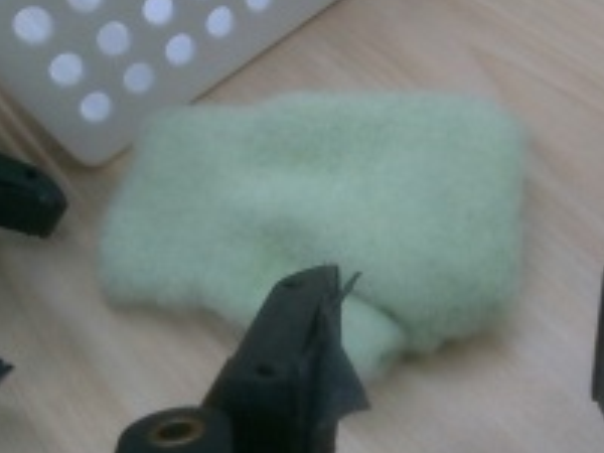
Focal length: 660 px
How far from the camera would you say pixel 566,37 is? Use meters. 0.207 meters
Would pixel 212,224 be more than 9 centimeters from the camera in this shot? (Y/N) Y
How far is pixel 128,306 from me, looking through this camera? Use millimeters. 193 millimeters
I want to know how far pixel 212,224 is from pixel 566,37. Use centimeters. 12.7 centimeters
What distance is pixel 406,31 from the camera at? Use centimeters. 22.4 centimeters
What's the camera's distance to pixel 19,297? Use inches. 8.0 inches
